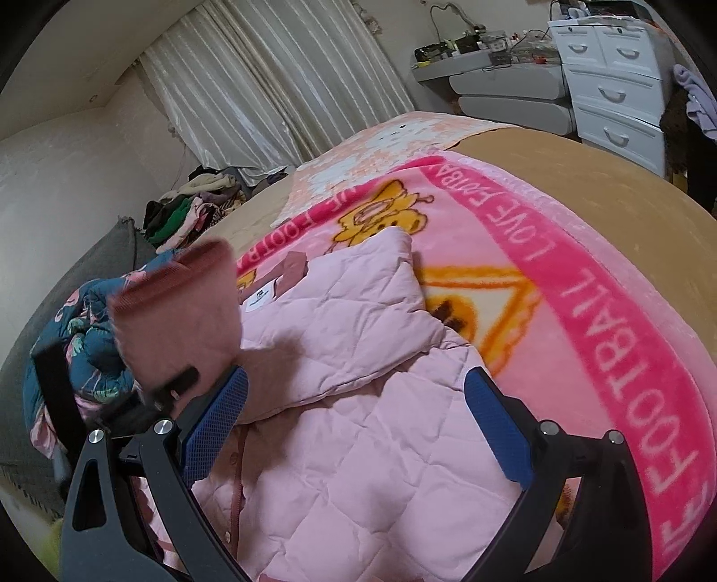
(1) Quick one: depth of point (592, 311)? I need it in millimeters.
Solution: 184
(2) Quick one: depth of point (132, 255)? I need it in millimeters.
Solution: 1531
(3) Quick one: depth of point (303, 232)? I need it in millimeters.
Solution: 638
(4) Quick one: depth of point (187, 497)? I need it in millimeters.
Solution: 41
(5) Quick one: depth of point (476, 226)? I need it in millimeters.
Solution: 350
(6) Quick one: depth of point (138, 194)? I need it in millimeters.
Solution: 1973
